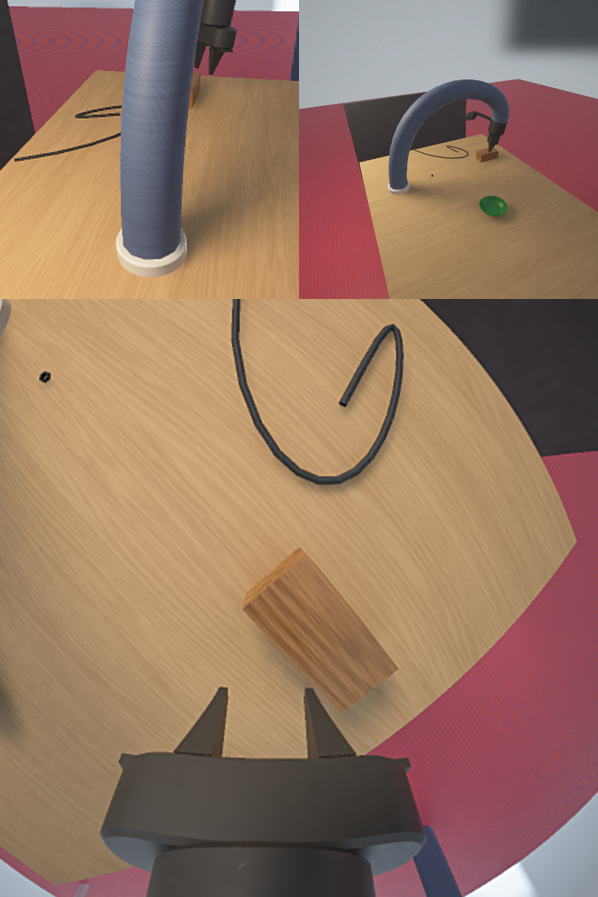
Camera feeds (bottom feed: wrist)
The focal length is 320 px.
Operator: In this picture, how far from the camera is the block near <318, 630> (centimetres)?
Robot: 19.4 cm.
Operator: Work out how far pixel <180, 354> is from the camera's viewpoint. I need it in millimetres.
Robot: 175 mm.
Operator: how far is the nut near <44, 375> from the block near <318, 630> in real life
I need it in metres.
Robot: 0.306 m.
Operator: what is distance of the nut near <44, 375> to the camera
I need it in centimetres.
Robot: 15.8 cm.
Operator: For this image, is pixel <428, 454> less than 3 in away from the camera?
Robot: No.
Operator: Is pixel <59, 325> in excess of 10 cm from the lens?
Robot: Yes.
